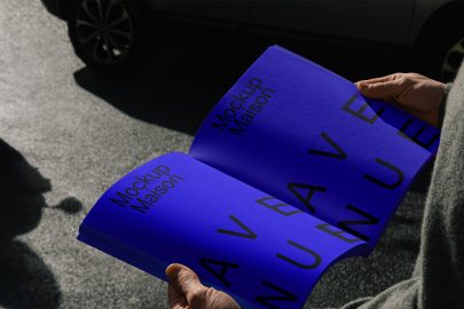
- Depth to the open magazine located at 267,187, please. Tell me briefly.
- It's roughly 1.30 meters from the lens.
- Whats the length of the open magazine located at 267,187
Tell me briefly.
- About 0.38 meters.
